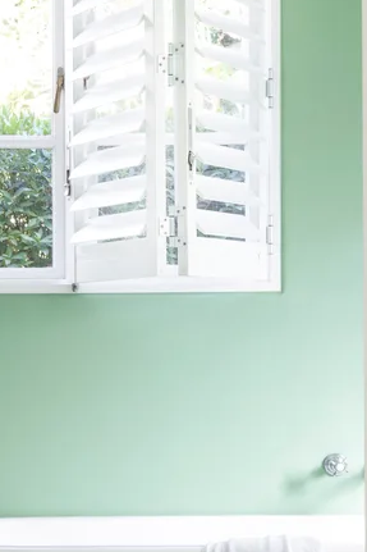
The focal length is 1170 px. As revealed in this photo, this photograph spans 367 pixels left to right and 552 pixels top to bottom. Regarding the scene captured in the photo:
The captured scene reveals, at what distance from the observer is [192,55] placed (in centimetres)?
339

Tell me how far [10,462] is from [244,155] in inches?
45.7

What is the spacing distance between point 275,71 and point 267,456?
46.7 inches

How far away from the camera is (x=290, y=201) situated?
373cm

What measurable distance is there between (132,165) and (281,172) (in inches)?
22.5

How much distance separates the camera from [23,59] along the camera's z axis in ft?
12.3

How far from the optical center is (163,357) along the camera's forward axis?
3.63 meters

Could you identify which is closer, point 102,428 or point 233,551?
point 233,551

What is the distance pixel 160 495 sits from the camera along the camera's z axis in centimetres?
357

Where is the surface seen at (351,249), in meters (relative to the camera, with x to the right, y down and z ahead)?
(0.52, -0.08, 3.74)

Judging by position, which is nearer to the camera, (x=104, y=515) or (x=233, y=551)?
(x=233, y=551)

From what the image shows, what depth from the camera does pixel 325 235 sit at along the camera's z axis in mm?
3729

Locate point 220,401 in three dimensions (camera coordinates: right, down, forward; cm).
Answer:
(12, 39, 363)

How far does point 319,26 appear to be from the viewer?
3789 millimetres

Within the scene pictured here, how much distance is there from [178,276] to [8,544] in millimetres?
937

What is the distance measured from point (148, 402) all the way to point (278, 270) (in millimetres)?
570

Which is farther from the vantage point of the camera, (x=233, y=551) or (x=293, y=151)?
(x=293, y=151)

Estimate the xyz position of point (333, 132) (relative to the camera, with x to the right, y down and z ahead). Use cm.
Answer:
(46, -44, 376)

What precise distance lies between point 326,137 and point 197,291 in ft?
2.05

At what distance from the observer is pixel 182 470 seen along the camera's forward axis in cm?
358

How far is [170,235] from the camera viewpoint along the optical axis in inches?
133
